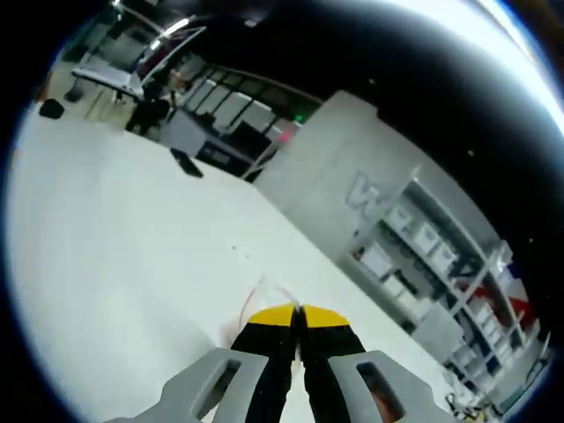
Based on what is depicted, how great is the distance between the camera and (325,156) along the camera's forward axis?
2730mm

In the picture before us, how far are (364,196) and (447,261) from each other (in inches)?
56.62

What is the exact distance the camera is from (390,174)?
2.378m

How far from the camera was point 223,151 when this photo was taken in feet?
7.591

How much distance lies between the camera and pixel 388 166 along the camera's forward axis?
7.863ft

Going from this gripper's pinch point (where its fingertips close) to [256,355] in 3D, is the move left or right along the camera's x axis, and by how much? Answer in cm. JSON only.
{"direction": "left", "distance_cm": 2.6}

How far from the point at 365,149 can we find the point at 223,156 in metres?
2.073

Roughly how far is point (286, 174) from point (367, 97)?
1.974m

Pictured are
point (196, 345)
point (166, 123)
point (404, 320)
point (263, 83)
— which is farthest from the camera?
point (263, 83)

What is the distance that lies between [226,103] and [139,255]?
499.8 centimetres

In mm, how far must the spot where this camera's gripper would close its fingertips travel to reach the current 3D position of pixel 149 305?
177

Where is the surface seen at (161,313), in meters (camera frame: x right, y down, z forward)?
(-0.147, 0.106, 0.148)

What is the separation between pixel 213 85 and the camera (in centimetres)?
388.6

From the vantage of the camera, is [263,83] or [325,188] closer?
[325,188]

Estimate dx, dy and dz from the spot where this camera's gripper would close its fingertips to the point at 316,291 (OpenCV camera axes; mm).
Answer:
(53, 149, 366)

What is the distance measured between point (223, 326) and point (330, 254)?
2496 mm

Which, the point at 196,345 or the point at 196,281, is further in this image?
the point at 196,281

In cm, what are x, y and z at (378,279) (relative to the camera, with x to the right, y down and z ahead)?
(97.9, 71.3, 192.7)

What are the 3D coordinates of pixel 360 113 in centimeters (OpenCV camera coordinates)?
(109.5, -172.7, 257.2)

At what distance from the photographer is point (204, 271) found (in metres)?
0.261

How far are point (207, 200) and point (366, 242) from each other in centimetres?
220.7

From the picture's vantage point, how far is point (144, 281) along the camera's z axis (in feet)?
0.527

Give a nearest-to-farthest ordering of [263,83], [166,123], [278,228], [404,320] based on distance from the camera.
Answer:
[278,228] < [404,320] < [166,123] < [263,83]

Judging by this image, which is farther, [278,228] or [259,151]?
[259,151]

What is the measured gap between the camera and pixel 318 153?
2.771 m

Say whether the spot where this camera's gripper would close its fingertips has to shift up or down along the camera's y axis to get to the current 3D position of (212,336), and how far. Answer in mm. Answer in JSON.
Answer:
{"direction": "down", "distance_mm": 86}

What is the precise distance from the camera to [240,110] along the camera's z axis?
3770 mm
